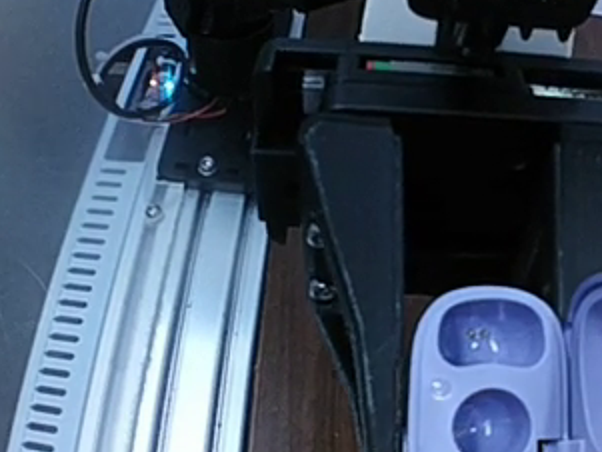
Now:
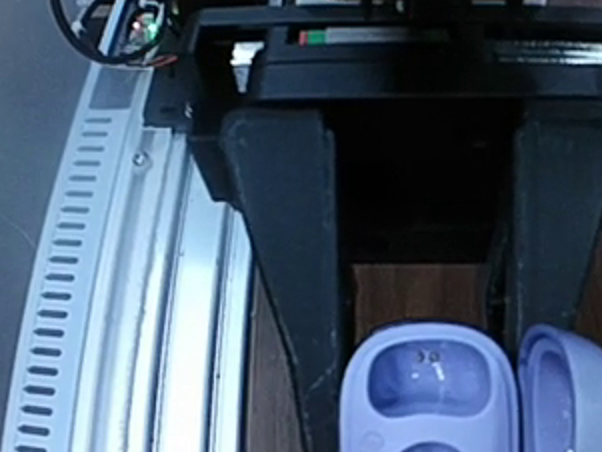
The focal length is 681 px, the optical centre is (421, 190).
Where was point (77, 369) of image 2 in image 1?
[80, 409]
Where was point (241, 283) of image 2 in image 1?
[246, 338]
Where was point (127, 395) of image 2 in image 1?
[129, 438]
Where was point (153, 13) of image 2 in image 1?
[169, 71]
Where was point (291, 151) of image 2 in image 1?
moved
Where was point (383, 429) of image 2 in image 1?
moved
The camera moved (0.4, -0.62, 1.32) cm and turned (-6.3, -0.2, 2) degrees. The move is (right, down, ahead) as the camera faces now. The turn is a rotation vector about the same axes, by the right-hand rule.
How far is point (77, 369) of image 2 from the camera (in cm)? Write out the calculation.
Same point in image 1: (80, 409)
Lens distortion: too large to triangulate
Depth ≈ 31.8 cm
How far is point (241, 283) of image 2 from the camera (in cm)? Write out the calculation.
Same point in image 1: (246, 338)
Lens distortion: too large to triangulate
Depth ≈ 36.0 cm
